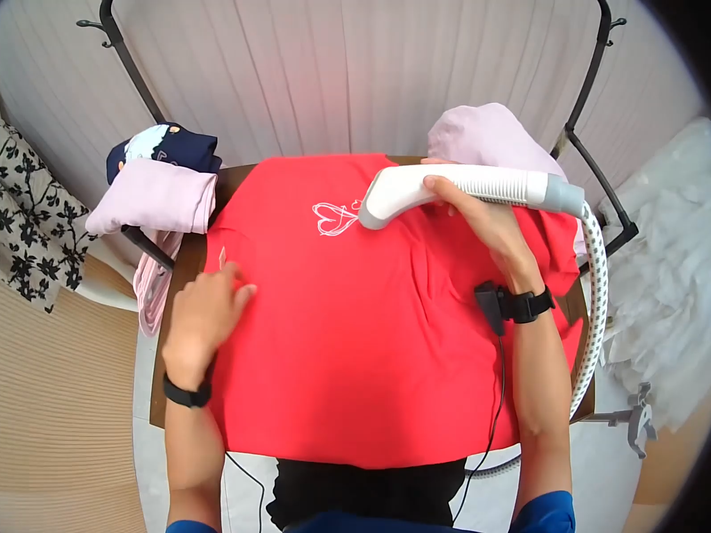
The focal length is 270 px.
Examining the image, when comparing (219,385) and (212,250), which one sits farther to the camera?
(212,250)

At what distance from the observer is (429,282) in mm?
391

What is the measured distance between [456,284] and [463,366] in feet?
0.394

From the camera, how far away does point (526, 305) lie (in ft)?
0.862

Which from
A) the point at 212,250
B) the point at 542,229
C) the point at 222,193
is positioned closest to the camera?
the point at 542,229

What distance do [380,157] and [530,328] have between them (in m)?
0.408

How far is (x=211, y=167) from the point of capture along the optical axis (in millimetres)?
431

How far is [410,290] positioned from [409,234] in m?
0.090

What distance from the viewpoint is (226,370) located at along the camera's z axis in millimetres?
341

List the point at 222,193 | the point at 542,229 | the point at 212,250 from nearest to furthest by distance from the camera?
1. the point at 542,229
2. the point at 212,250
3. the point at 222,193

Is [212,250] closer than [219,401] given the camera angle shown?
No

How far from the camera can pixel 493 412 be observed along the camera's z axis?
0.316 metres

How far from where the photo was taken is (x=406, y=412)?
0.319 meters

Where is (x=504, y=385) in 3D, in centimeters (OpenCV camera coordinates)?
(20.9, 15.8, 30.8)

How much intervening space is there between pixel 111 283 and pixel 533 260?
1454mm

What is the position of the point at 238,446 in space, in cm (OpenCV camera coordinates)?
(-15.6, 25.3, 29.5)

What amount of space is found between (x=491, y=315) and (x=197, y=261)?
469 mm

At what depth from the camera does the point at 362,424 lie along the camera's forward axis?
0.312 meters

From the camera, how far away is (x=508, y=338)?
1.019ft

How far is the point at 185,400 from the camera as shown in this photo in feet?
0.728

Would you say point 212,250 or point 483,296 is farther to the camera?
point 212,250

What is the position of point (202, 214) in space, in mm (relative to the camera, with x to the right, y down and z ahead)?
(-234, -83, 372)

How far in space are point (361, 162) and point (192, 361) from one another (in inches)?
17.39
